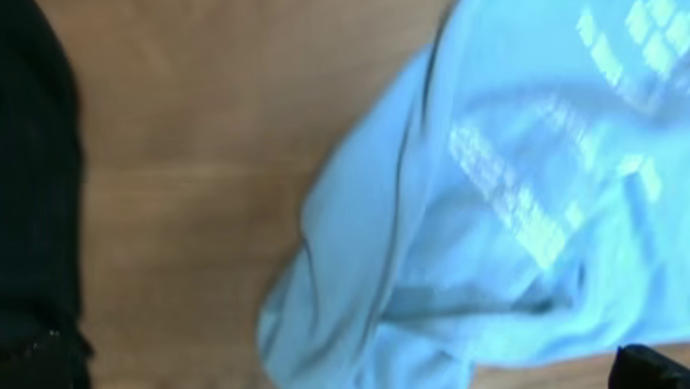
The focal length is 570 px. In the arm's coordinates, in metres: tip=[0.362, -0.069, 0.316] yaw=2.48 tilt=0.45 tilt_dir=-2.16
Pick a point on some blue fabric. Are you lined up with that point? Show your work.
Blue fabric: at (607, 185)
Spot straight below the gripper: (357, 209)
Offset right in the picture ≈ 0.177 m
Offset up in the picture ≈ 0.020 m
Picture right, in the arm's axes = (cos(yaw), sin(yaw)) = (cos(2.48), sin(2.48)) = (-0.789, 0.614)
Picture up, in the arm's axes = (-sin(yaw), cos(yaw)) = (-0.614, -0.789)
Move = offset right · picture right + offset up · picture up = 0.177 · (-0.789, 0.614) + 0.020 · (-0.614, -0.789) = (-0.152, 0.093) m
New position = tip + move = (0.362, -0.069) + (-0.152, 0.093) = (0.210, 0.024) m
Length of the move = √((-0.152)² + 0.093²) = 0.178 m
Lined up (within 0.02 m)? 0.178 ≥ 0.02, so no
